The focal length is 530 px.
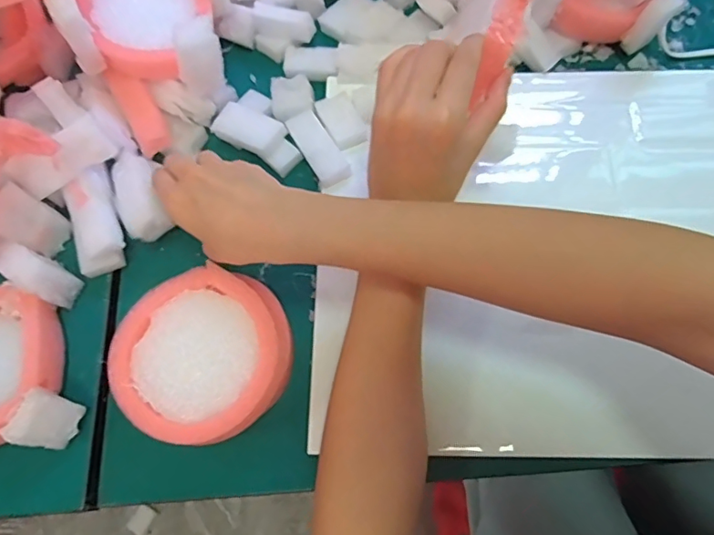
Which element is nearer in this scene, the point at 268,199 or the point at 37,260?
the point at 268,199

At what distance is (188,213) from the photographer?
0.322 m

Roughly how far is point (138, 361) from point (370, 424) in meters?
0.145

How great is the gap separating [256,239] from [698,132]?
35.4 centimetres

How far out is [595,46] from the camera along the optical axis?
1.452 ft

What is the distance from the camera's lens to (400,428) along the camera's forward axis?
30.0cm

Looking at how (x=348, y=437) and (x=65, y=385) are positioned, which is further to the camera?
(x=65, y=385)

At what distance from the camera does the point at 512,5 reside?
29.6cm

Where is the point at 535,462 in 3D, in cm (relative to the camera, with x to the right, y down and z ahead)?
(11.3, 12.3, 33.1)

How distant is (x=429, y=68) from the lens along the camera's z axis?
0.279m

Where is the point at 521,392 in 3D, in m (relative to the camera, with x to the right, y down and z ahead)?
(0.107, 0.081, 0.343)

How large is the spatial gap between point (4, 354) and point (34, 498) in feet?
0.308

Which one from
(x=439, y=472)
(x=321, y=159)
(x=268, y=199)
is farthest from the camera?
(x=321, y=159)

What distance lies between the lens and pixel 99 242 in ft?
1.225

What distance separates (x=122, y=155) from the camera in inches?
15.03

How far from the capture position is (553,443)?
332 mm

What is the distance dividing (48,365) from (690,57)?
0.544 m

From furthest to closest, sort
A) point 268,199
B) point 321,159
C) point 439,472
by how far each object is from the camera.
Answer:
point 321,159
point 439,472
point 268,199

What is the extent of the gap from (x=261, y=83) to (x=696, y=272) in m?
0.362

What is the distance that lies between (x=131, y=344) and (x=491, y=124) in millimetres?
253

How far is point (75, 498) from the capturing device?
33.9 centimetres

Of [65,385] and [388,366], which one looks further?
[65,385]

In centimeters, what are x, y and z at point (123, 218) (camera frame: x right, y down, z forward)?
(-16.5, -3.5, 37.8)
